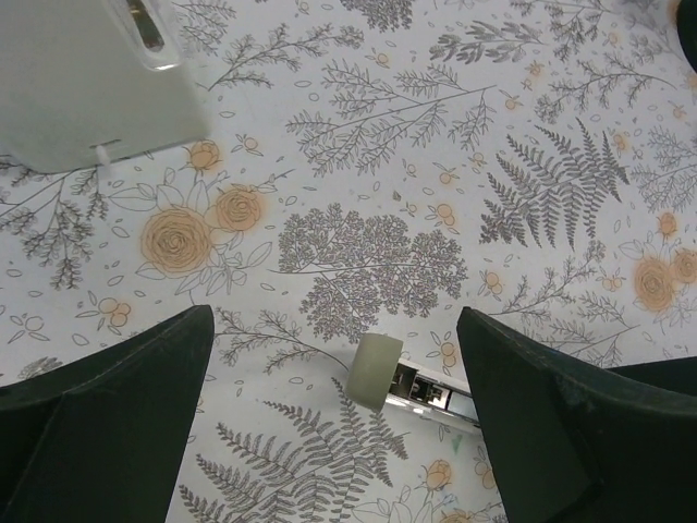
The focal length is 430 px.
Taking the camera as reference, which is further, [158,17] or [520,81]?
[520,81]

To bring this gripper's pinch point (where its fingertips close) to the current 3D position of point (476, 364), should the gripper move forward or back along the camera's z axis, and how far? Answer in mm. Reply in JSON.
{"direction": "back", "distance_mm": 20}

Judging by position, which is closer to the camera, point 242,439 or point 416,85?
point 242,439

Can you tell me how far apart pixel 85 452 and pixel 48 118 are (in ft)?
0.596

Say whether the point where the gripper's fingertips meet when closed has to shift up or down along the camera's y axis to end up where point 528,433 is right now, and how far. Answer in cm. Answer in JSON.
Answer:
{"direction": "down", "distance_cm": 1.9}

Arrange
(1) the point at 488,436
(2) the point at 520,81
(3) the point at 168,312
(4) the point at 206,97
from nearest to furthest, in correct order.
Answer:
(1) the point at 488,436, (3) the point at 168,312, (4) the point at 206,97, (2) the point at 520,81

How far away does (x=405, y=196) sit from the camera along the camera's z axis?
29.4cm

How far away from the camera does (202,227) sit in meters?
0.255

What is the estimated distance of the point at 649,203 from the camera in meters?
0.355

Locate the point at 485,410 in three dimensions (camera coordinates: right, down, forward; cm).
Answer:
(4.2, 4.1, 12.2)

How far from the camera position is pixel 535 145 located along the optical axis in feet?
1.083

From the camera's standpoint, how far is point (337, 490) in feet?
0.841

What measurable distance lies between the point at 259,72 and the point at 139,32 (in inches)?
4.12

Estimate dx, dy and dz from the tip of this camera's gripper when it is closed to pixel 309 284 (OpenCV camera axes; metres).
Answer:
(-0.017, -0.006, 0.119)

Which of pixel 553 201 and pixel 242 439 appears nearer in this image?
pixel 242 439

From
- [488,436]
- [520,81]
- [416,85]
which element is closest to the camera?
[488,436]

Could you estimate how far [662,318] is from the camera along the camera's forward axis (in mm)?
343

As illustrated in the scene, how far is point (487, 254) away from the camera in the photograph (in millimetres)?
306

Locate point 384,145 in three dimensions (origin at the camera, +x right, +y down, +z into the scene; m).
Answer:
(0.031, -0.083, 0.295)

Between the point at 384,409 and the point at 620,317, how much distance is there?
0.677ft

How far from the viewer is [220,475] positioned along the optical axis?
24.0 centimetres

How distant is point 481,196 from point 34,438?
300 mm

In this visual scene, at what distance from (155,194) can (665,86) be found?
43.7cm

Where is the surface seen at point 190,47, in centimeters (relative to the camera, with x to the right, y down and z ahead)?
(-9.5, -13.8, 26.7)

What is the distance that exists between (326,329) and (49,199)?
174 mm

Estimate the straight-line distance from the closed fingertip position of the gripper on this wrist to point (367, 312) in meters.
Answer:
0.129

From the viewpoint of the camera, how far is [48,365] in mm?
225
